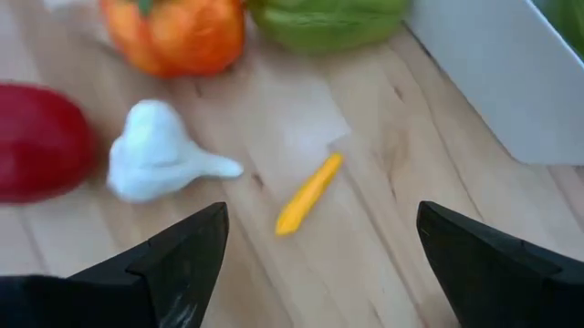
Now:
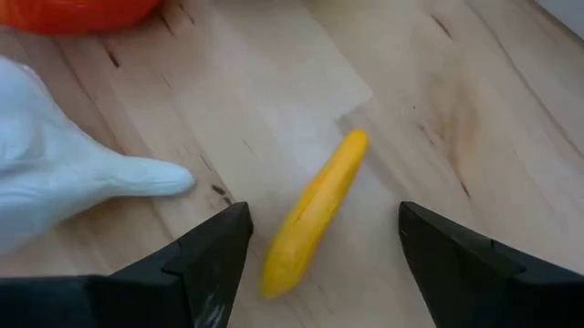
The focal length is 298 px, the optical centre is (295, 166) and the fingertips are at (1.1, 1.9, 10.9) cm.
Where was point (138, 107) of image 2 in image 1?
[213, 121]
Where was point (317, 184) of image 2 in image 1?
[311, 180]
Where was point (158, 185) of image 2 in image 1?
[224, 172]
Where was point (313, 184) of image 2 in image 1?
[309, 180]
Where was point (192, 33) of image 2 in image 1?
[246, 80]
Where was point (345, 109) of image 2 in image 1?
[332, 137]
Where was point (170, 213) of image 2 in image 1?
[229, 189]
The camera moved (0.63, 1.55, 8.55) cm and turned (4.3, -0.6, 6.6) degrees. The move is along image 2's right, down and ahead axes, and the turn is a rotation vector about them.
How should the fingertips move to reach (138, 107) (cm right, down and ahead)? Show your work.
Match in image 1: (213, 121)
Lens distortion: small
Without the rotation = (213, 121) rotated by (-4.3, 0.6, -6.6) degrees = (214, 153)
Disparity in x = 214 − 138 = 76 px
Pixels from centre = 214 − 295 = -81 px
Depth = (focal length × move right − pixels from centre × move ahead) ÷ disparity = (298 × 0.63 − (-81) × 8.55) ÷ 76 = (187.74 − (-692.55)) ÷ 76 = 880.29 ÷ 76 = 11.6 cm
Right of the camera = (x − centre x) × depth ÷ focal length = (138 − 295) × 11.6 ÷ 298 = -6.1 cm
Down from the camera = (y − centre y) × depth ÷ focal length = (107 − 166) × 11.6 ÷ 298 = -2.3 cm
Offset = (right, down, depth) − fingertips = (-6.1, -2.3, 11.6) − (1.1, 1.9, 10.9) = (-7.2, -4.2, 0.7) cm
Between the fingers? no
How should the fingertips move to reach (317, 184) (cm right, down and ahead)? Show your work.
Match in image 1: (311, 180)
Lens distortion: small
Without the rotation = (311, 180) rotated by (-4.3, 0.6, -6.6) degrees = (317, 200)
Disparity in y = 200 − 184 = 16 px
Pixels from centre = 200 − 166 = 34 px
Depth = (focal length × move down − pixels from centre × move ahead) ÷ disparity = (298 × 1.55 − 34 × 8.55) ÷ 16 = (461.9 − 290.7) ÷ 16 = 171.2 ÷ 16 = 10.7 cm
Right of the camera = (x − centre x) × depth ÷ focal length = (317 − 295) × 10.7 ÷ 298 = 0.8 cm
Down from the camera = (y − centre y) × depth ÷ focal length = (184 − 166) × 10.7 ÷ 298 = 0.6 cm
Offset = (right, down, depth) − fingertips = (0.8, 0.6, 10.7) − (1.1, 1.9, 10.9) = (-0.3, -1.3, -0.2) cm
Between the fingers? maybe
